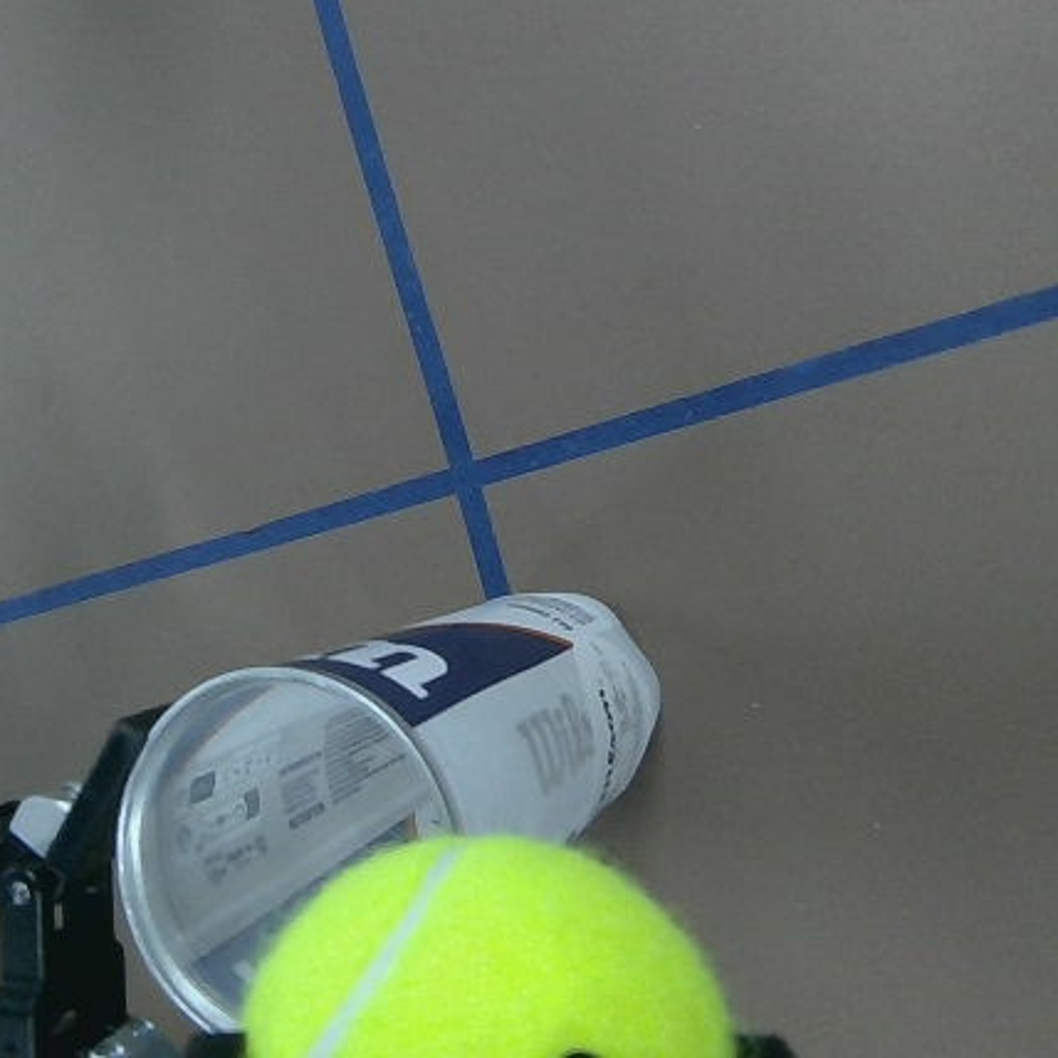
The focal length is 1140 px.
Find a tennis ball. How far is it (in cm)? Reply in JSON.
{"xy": [456, 945], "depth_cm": 15.3}
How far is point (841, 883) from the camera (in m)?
0.379
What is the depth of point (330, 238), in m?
0.449
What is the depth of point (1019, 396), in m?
0.357
